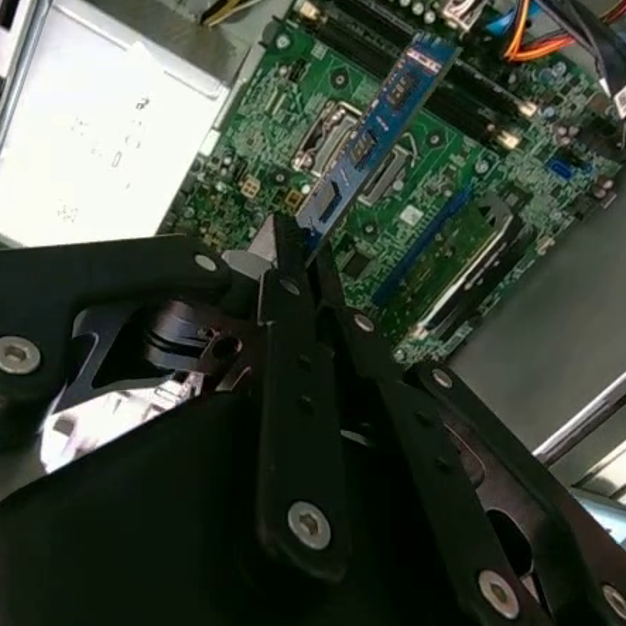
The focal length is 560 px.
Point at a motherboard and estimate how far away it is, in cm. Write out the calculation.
Pixel: (498, 161)
Edge pixels: (254, 72), (553, 240)
Size in pixels = sqrt((553 - 254)^2 + (240 - 72)^2) = 343 px
Physical size: about 24.0 cm
Depth = focal length * physical size / size in pixels = 560 * 24.0 / 343 = 39.2 cm
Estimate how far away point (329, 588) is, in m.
0.062
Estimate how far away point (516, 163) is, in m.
0.374
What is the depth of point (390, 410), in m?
0.096
